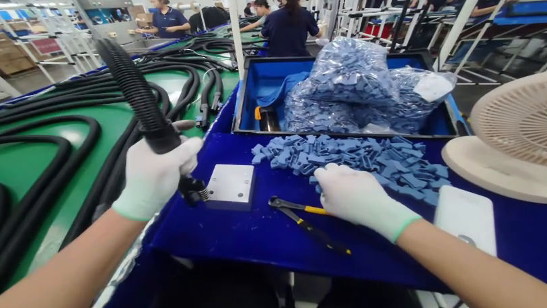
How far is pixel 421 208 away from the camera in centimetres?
46.7

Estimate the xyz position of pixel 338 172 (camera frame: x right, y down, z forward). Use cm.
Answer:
(11.5, 4.1, 42.1)

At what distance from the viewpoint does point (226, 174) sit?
1.533 feet

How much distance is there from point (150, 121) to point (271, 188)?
13.02 inches

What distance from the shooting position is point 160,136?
25.6 centimetres

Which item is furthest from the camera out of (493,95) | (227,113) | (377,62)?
(227,113)

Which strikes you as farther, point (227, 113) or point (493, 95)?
point (227, 113)

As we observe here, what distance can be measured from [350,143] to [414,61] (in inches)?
21.54

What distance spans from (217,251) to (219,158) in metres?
0.259

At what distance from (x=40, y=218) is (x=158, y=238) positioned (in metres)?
0.361

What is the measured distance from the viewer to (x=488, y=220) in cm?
43.5

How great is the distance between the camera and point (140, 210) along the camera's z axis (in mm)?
275

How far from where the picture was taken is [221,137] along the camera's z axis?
64.1 cm

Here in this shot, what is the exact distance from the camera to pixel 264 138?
2.081 ft

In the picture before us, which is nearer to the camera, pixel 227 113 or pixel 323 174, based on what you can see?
pixel 323 174

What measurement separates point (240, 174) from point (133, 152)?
0.772ft

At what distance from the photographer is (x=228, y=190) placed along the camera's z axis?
43.9 centimetres

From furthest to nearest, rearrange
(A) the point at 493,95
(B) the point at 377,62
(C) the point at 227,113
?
(C) the point at 227,113 > (B) the point at 377,62 > (A) the point at 493,95

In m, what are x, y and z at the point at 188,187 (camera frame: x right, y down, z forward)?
(-0.139, 0.071, 0.352)

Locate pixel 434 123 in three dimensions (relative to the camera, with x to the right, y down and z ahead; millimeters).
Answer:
(503, -132, 717)

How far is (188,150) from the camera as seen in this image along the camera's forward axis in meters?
0.278

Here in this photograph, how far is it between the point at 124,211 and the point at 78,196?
1.591 feet
